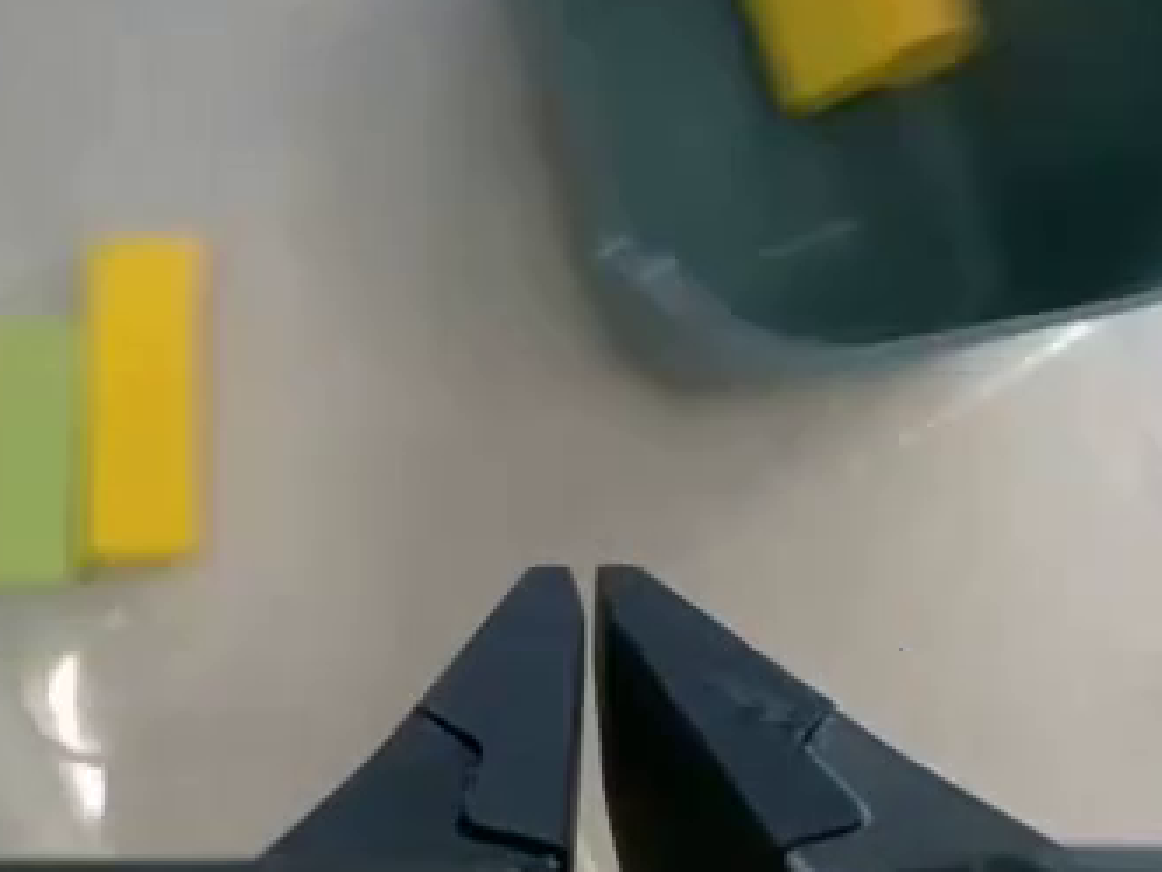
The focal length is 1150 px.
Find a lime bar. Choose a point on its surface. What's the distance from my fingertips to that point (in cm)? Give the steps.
Where the fingertips would meet: pixel (611, 626), depth ≈ 10.9 cm
Lime bar: pixel (12, 443), depth ≈ 26.2 cm
Forward = object depth - fingertip depth = 26.2 - 10.9 = 15.3 cm
Right of the fingertips ≈ -12.3 cm
Down from the fingertips ≈ -1.6 cm
Distance = √(forward² + right² + down²) = √(15.3² + (-12.3)² + (-1.6)²) = 19.7 cm
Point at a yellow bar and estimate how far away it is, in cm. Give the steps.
Location: (141, 397)
Edges: (145, 236), (145, 565)
Size in the image = 565 - 236 = 329 px
Real size ≈ 7.9 cm
Depth = focal length × real size / size in the image = 1150 × 7.9 / 329 = 27.6 cm
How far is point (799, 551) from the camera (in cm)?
30.5
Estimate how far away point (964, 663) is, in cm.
30.7
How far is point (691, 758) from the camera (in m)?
0.07
